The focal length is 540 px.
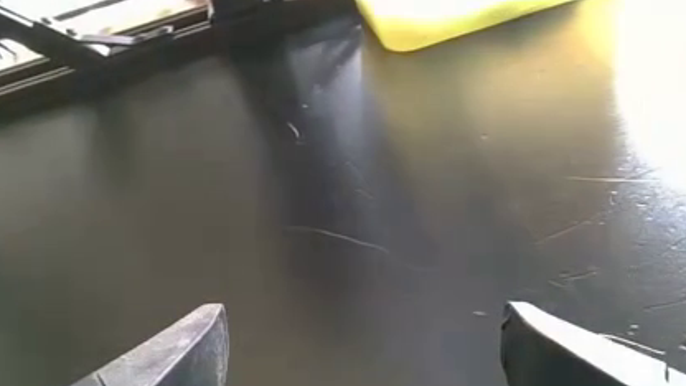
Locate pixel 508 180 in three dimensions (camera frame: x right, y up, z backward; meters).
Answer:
(0.075, 0.005, -0.249)

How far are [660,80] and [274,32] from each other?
291 millimetres

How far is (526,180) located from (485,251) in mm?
48

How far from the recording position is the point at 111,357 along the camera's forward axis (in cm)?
21.3

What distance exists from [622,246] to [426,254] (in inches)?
2.88

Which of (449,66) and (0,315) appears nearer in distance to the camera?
(0,315)

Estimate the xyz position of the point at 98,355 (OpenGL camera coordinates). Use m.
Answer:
(-0.103, -0.068, -0.215)

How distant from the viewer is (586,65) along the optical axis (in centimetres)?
31.4

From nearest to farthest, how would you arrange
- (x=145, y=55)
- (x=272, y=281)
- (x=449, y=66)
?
(x=272, y=281)
(x=449, y=66)
(x=145, y=55)

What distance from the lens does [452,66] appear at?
0.35m

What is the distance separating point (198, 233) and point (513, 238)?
0.15 m

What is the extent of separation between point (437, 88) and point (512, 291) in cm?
16.2

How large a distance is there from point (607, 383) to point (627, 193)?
176 mm

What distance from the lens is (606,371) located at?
73 millimetres

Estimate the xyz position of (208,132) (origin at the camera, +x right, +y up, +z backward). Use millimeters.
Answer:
(-87, 39, -348)

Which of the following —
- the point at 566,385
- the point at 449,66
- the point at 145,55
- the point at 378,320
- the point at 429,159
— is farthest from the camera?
the point at 145,55

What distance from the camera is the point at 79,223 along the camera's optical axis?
0.30 m

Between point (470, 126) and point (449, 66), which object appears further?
point (449, 66)

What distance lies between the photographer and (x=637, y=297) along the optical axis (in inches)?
7.32

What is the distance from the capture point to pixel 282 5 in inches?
17.85

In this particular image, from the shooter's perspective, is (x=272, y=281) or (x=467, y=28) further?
(x=467, y=28)

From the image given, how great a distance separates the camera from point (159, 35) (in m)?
0.46

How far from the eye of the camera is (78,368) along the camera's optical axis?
0.21 meters
